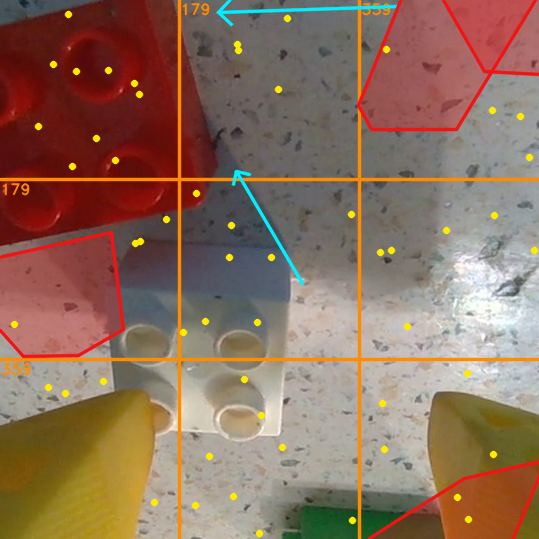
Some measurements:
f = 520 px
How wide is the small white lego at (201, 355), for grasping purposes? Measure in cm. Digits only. 3.1
